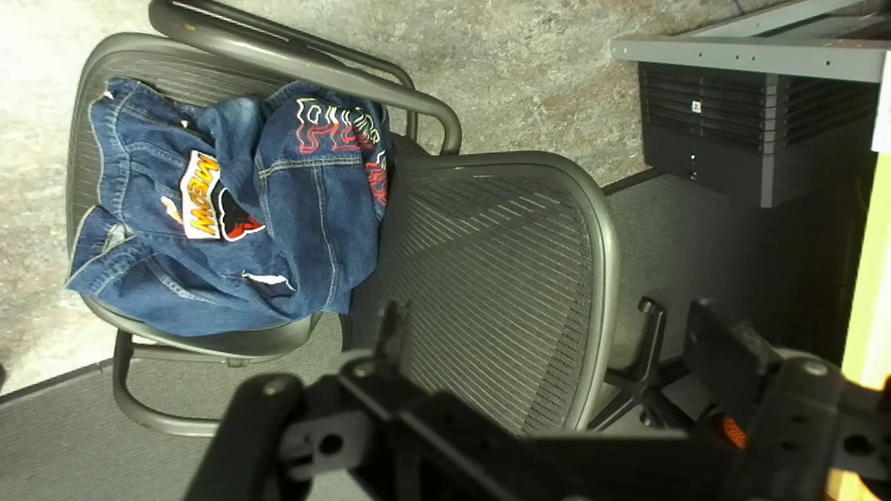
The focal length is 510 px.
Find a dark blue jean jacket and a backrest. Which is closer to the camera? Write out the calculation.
Dark blue jean jacket: pixel (227, 242), depth: about 72.7 cm
Backrest: pixel (499, 256), depth: about 58.7 cm
Comparison: 58.7 < 72.7
Answer: backrest
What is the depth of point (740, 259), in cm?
183.7
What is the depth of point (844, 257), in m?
1.982
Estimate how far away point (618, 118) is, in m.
1.505
